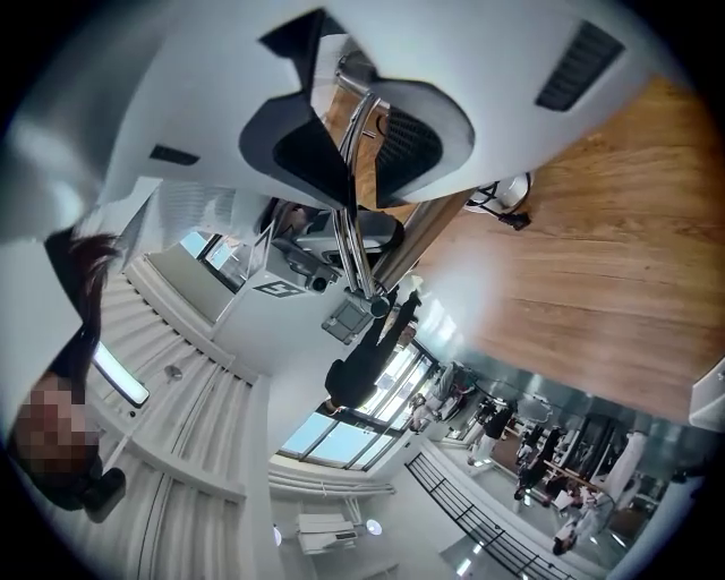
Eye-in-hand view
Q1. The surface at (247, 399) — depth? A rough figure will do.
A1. About 2.1 m.

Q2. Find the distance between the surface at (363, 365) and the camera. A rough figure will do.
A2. About 1.9 m.

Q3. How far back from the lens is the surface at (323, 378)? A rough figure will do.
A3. About 3.0 m.

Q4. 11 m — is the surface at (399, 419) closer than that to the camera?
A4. Yes.

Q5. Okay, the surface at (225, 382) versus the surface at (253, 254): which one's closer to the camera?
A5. The surface at (253, 254).

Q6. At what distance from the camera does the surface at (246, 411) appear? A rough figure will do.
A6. About 1.8 m.

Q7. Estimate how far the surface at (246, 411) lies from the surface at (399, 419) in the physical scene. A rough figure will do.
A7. About 4.3 m.

